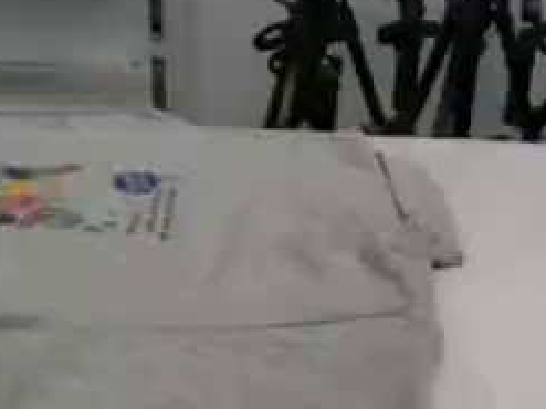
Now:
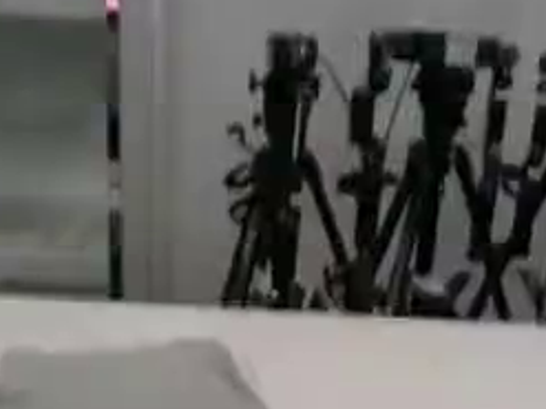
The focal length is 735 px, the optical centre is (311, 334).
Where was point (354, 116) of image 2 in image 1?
out of view
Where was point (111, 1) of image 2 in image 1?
out of view
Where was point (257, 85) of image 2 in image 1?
out of view
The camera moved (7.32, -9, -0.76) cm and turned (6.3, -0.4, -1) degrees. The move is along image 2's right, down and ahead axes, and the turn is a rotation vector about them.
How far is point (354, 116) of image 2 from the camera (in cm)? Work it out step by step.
Match in image 1: out of view, so can't triangulate
Depth by eye ≈ 115.9 cm
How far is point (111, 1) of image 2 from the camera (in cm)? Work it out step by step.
Match in image 1: out of view, so can't triangulate
Depth by eye ≈ 85.8 cm
